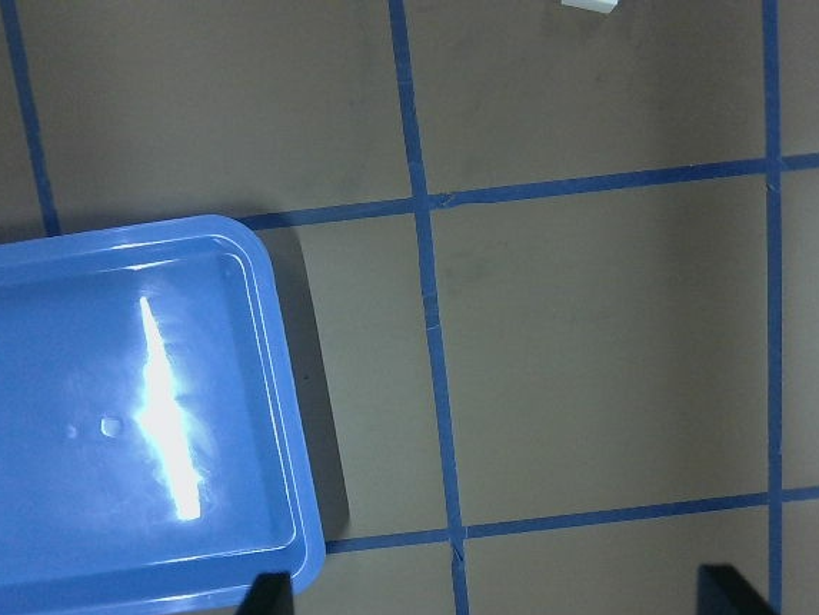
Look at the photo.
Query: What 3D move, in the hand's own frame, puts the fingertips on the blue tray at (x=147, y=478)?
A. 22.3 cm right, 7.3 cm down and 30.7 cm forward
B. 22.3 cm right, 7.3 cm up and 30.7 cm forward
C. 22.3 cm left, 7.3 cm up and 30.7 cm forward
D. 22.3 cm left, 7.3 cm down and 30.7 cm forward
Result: D
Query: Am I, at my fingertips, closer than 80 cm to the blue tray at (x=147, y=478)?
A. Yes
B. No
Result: A
